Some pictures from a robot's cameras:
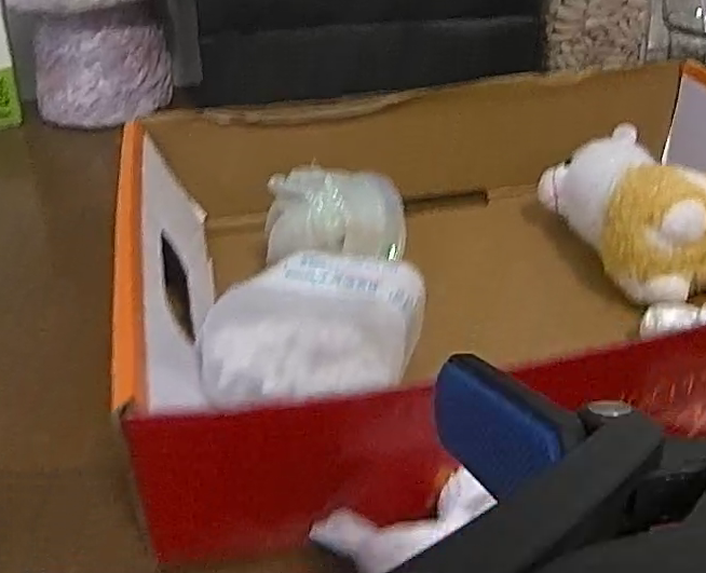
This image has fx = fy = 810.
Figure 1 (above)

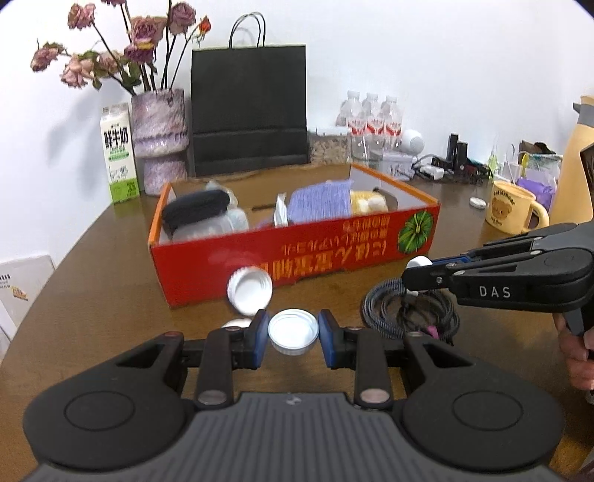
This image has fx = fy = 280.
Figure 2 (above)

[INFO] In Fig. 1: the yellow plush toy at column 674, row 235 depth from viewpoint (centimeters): 32.8
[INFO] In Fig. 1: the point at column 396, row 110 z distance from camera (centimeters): 41.5
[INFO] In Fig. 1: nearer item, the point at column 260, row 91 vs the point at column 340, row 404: point at column 340, row 404
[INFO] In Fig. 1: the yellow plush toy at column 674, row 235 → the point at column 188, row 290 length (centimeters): 20.8
